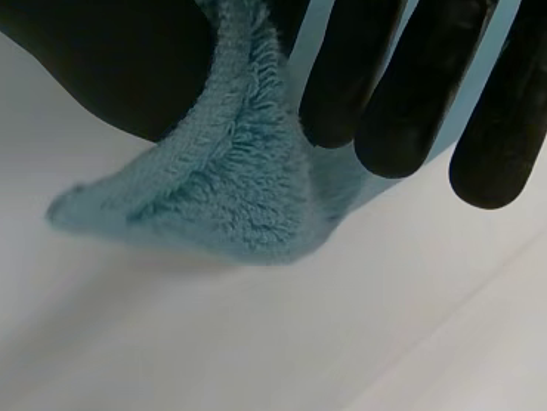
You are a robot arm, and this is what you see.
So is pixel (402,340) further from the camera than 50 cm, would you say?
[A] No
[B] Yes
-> A
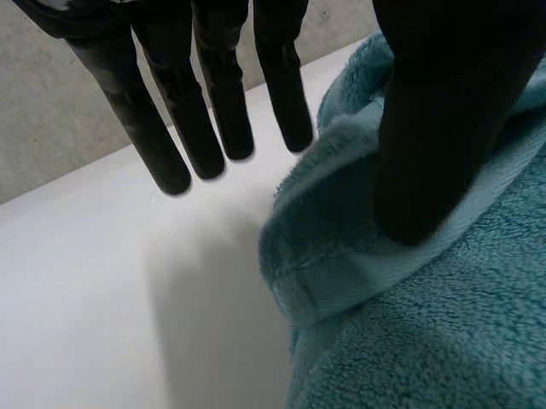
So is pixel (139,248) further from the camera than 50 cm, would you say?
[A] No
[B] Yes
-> A
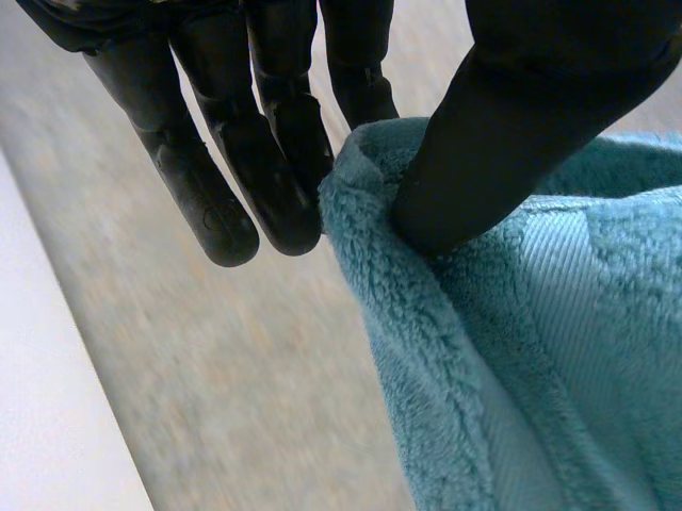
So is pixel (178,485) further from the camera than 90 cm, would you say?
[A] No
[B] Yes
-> A
